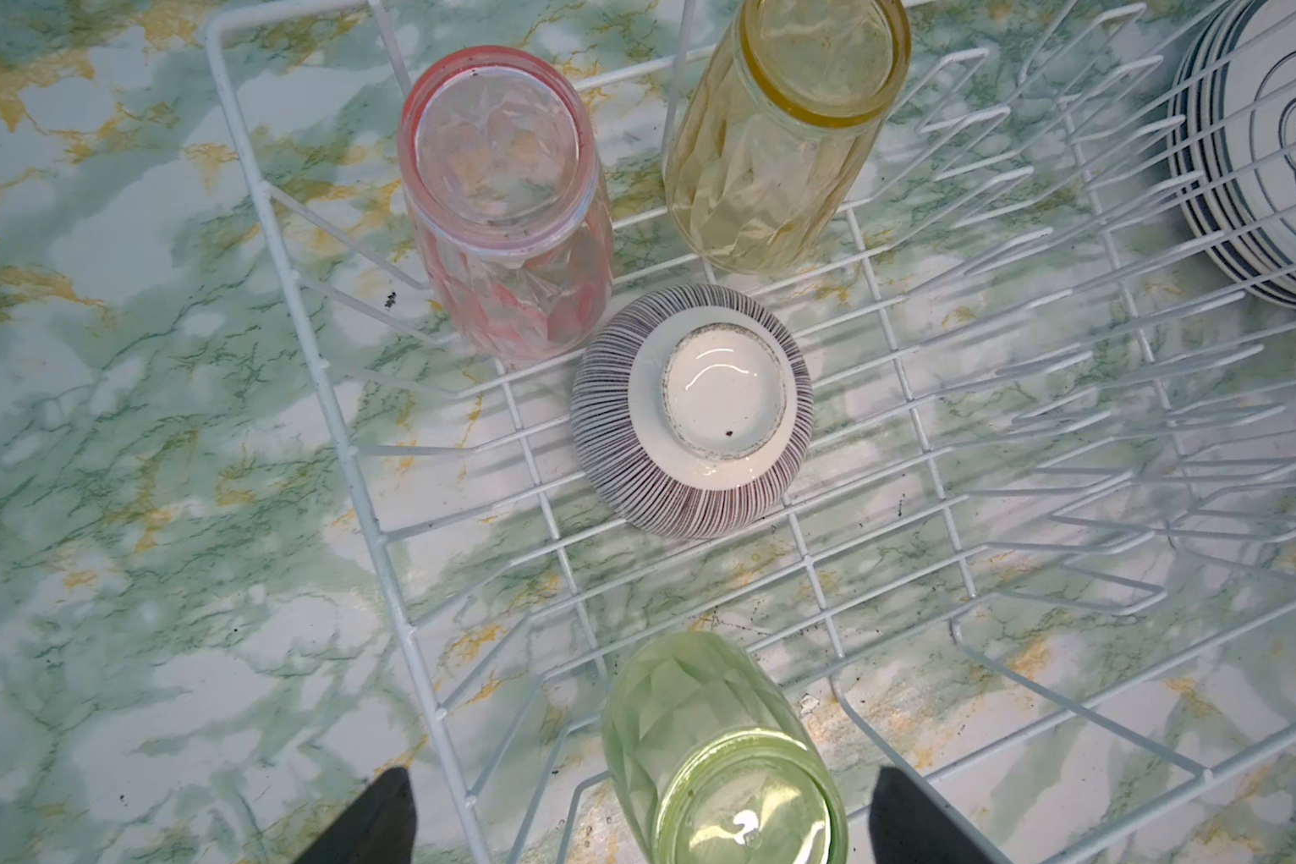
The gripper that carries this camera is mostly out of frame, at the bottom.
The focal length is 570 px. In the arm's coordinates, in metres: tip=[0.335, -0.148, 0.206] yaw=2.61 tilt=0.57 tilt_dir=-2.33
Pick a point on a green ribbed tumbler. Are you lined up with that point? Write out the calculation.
Green ribbed tumbler: at (731, 801)
Where the gripper would land: (576, 615)
Error right in the picture: about 0.043 m
Error up in the picture: about -0.040 m
Picture right, in the arm's axes = (cos(yaw), sin(yaw)) = (cos(2.61), sin(2.61)) = (-0.862, 0.507)
Picture up, in the arm's axes = (-sin(yaw), cos(yaw)) = (-0.507, -0.862)
Move = error right * picture right + error up * picture up = 0.043 * (-0.862, 0.507) + (-0.040) * (-0.507, -0.862) = (-0.017, 0.056) m
Goal = tip + move = (0.335, -0.148) + (-0.017, 0.056) = (0.318, -0.092) m
Distance to move = sqrt((-0.017)^2 + 0.056^2) = 0.059 m
Lined up (within 0.02 m)? 0.059 >= 0.02, so no
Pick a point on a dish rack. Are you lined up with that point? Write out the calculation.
Dish rack: at (1091, 509)
Where the gripper would land: (576, 615)
Error right in the picture: about 0.297 m
Error up in the picture: about 0.048 m
Picture right, in the arm's axes = (cos(yaw), sin(yaw)) = (cos(2.61), sin(2.61)) = (-0.862, 0.507)
Picture up, in the arm's axes = (-sin(yaw), cos(yaw)) = (-0.507, -0.862)
Move = error right * picture right + error up * picture up = 0.297 * (-0.862, 0.507) + 0.048 * (-0.507, -0.862) = (-0.280, 0.109) m
Goal = tip + move = (0.335, -0.148) + (-0.280, 0.109) = (0.055, -0.039) m
Distance to move = sqrt((-0.280)^2 + 0.109^2) = 0.300 m
Lined up (within 0.02 m)? 0.300 >= 0.02, so no
